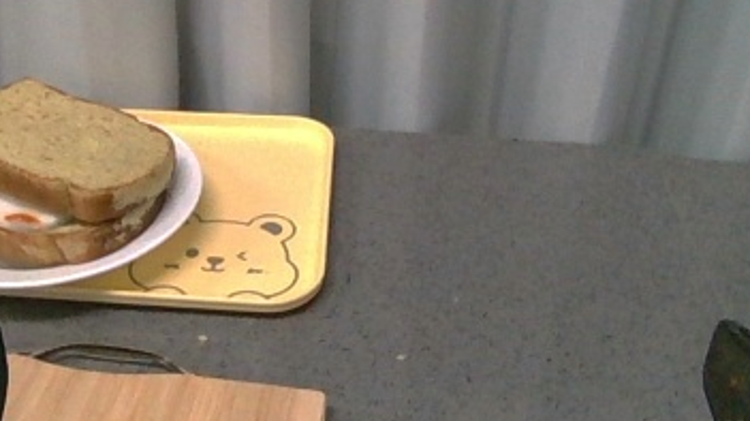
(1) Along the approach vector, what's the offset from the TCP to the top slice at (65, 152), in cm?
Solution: Looks like 37.8 cm.
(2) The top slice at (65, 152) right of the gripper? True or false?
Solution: False
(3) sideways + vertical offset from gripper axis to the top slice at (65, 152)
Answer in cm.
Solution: Move 13.5 cm left and 19.4 cm down.
